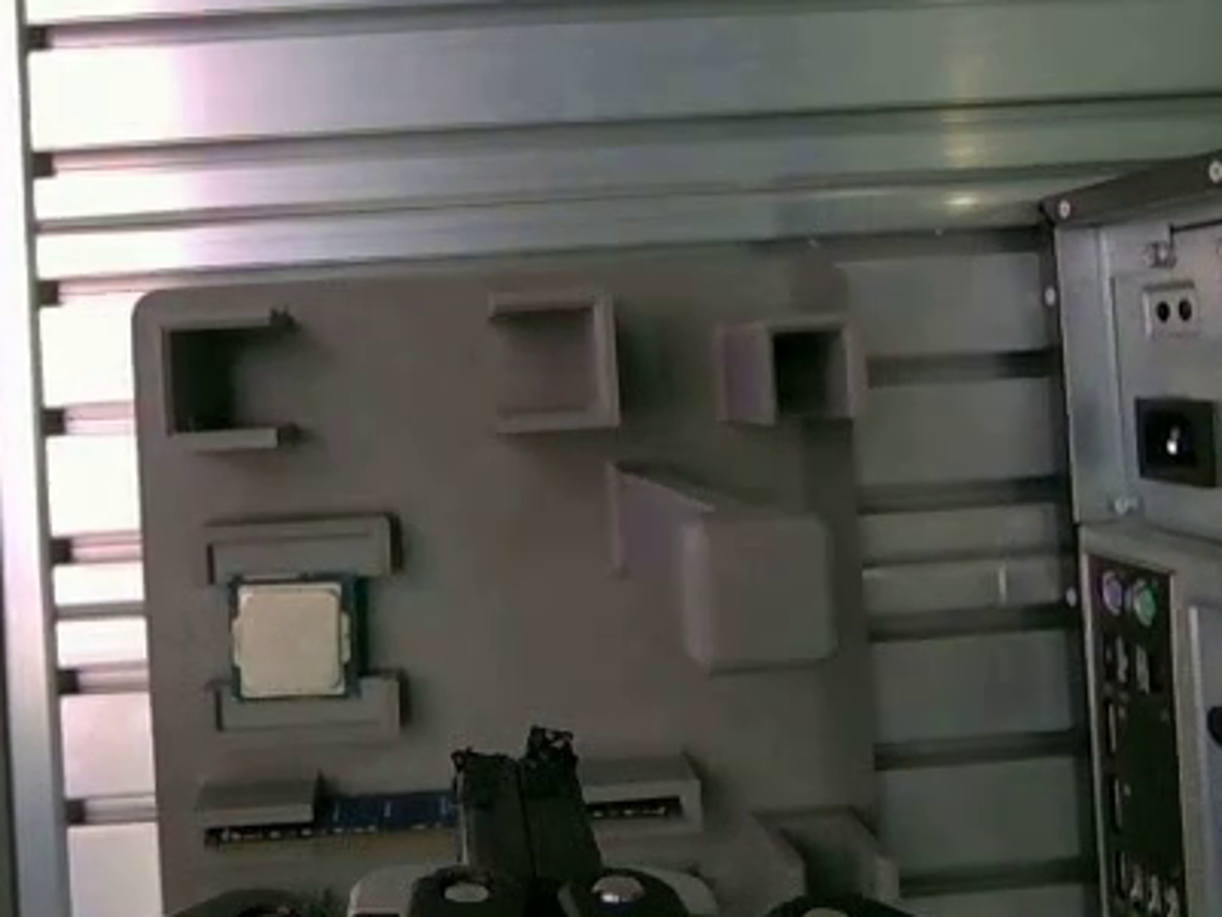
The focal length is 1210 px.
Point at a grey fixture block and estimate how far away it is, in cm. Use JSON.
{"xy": [742, 574], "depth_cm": 22.9}
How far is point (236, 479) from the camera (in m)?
0.368
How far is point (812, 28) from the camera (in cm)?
38.1
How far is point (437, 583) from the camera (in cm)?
36.7
